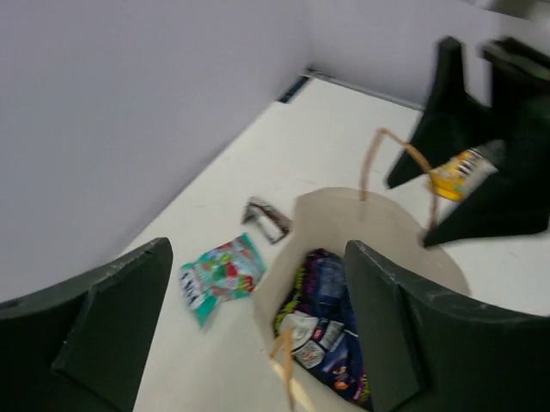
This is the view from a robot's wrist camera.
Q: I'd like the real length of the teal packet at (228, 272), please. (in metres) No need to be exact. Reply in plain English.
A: A ruler laid along the teal packet at (228, 272) would read about 0.15 metres.
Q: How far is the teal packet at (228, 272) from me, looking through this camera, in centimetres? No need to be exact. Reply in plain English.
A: The camera sees the teal packet at (228, 272) at a depth of 59 centimetres.
